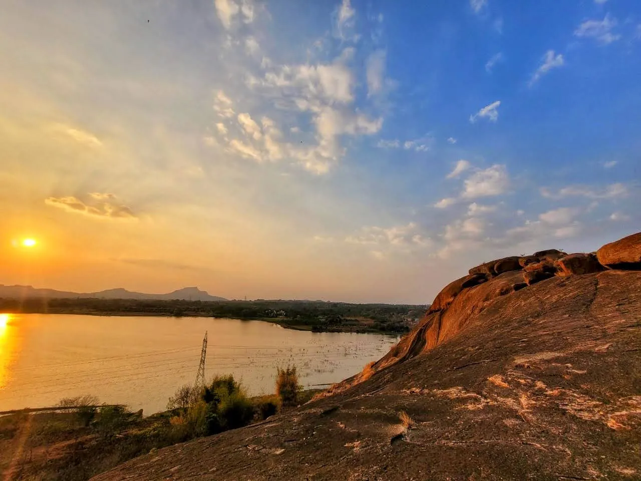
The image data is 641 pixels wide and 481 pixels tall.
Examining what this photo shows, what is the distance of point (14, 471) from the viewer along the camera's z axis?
21594 mm

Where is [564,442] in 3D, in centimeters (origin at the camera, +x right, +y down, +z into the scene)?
(301, 249, 421)

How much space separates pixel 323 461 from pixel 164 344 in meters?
72.2

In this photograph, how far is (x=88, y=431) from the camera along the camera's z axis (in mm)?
28969

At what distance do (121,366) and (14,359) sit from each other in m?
16.0

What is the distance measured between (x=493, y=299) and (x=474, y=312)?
34.2 inches

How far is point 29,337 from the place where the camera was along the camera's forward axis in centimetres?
6888

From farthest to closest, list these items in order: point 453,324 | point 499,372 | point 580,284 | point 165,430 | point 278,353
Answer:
point 278,353 > point 165,430 > point 453,324 > point 580,284 > point 499,372

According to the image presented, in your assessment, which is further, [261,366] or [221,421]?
[261,366]

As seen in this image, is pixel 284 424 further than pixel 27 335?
No

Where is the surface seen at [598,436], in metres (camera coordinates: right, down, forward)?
(3.42, 2.41, 4.20)

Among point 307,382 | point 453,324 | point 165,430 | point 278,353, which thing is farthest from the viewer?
point 278,353

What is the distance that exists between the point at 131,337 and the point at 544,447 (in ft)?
278

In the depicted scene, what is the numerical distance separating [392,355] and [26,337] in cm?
8299

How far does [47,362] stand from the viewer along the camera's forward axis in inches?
1970

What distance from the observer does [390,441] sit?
514cm

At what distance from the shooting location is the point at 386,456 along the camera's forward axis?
474 centimetres

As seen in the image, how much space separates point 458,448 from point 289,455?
254 cm

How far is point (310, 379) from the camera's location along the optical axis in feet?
169

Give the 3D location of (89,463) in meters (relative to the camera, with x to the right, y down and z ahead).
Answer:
(-15.93, 15.34, 23.50)

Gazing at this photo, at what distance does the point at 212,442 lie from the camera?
7.34 m

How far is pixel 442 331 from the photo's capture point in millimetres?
15828

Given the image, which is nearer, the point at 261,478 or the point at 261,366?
the point at 261,478
